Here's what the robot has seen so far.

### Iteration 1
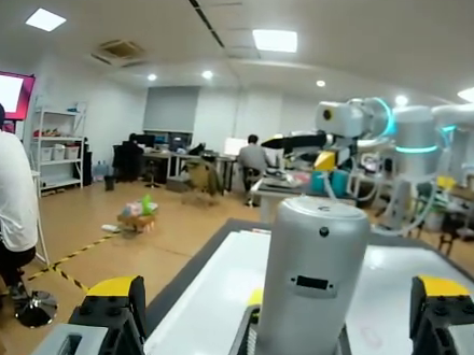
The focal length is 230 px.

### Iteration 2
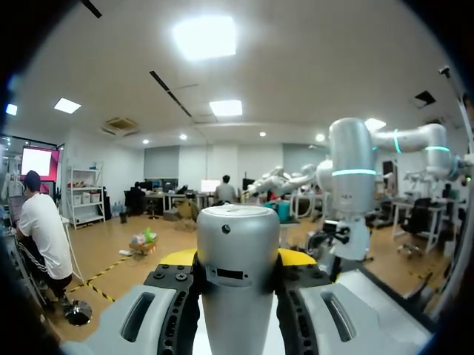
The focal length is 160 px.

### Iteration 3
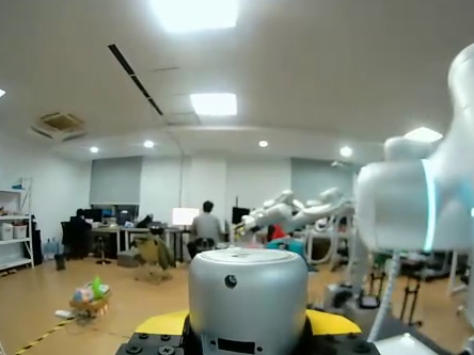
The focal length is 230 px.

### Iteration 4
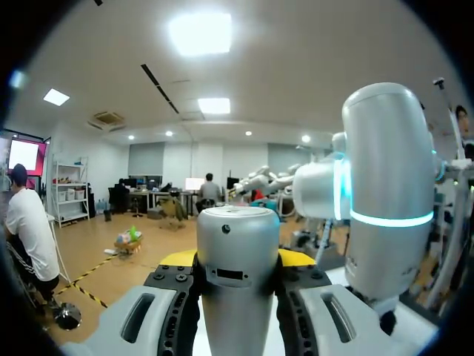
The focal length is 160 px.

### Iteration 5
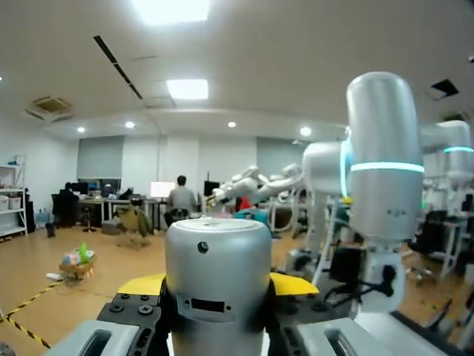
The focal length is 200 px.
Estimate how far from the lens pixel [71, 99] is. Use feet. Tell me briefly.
8.0 feet, roughly.
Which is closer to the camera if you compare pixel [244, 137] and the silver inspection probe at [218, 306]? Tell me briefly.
the silver inspection probe at [218, 306]
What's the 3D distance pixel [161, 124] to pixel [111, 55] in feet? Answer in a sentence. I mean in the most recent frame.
They're about 8.5 feet apart.
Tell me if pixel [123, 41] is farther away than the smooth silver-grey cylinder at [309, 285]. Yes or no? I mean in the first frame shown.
Yes
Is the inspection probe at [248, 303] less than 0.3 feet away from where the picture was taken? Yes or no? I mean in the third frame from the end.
Yes
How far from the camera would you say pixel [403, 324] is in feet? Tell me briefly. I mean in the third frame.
Approximately 1.4 feet.
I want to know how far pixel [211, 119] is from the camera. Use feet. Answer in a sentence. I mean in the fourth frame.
The depth is 11.8 feet.
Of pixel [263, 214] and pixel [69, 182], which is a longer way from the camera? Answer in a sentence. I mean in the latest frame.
Pixel [69, 182] is further away.
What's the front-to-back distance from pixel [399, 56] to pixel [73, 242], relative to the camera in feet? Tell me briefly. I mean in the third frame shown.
8.0 feet farther.
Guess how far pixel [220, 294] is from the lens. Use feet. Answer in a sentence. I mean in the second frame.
Pixel [220, 294] sits about 0.2 feet away.
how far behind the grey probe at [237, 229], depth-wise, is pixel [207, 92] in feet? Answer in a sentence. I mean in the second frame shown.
Pixel [207, 92] sits 7.3 feet further back.
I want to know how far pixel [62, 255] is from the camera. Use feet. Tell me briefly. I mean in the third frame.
Approximately 10.6 feet.
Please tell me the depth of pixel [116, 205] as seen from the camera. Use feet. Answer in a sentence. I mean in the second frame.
It's roughly 12.6 feet from the lens.
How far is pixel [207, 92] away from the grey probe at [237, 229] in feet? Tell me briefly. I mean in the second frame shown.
Close to 9.1 feet.
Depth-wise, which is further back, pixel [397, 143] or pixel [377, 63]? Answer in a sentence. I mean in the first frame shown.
Pixel [377, 63] is further away.
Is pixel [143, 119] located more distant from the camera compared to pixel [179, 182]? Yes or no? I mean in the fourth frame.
No
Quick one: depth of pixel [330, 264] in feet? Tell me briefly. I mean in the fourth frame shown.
1.7 feet.
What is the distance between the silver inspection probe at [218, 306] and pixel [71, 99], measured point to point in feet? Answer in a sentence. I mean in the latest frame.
It's about 13.1 feet.
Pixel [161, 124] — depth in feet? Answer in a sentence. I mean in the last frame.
Its depth is about 14.0 feet.
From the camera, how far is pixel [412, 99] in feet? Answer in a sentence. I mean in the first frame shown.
The camera is 11.2 feet from pixel [412, 99].
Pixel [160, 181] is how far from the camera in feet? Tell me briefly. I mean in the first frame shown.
16.9 feet or so.
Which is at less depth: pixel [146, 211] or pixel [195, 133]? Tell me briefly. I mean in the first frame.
Should be pixel [146, 211].
